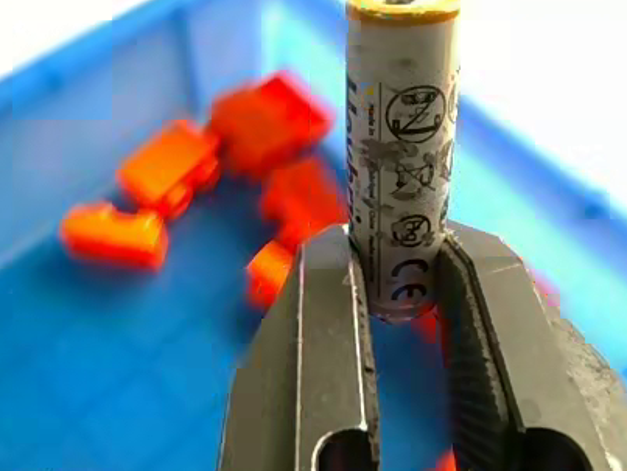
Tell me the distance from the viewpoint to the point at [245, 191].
About 214 mm.
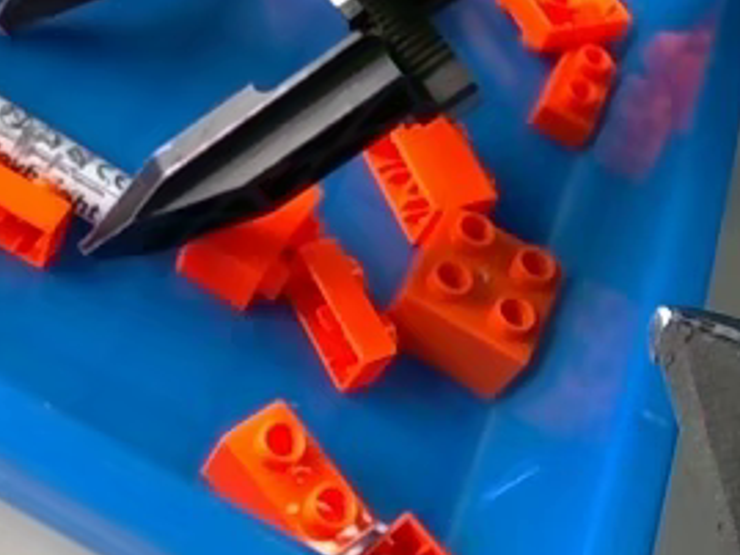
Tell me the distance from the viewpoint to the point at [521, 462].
About 215 mm.
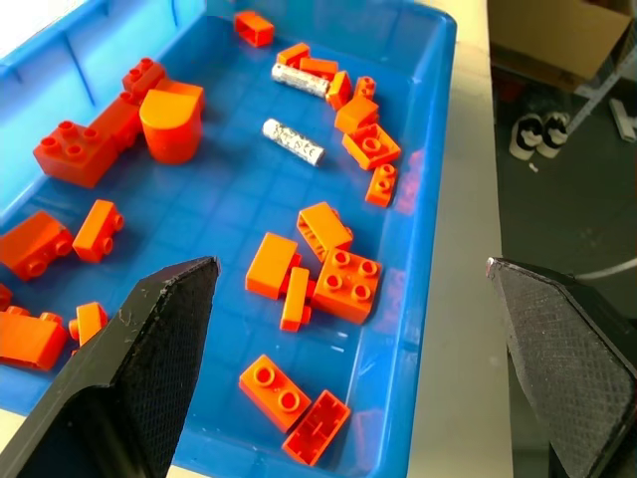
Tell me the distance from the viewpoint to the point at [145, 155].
About 243 mm.
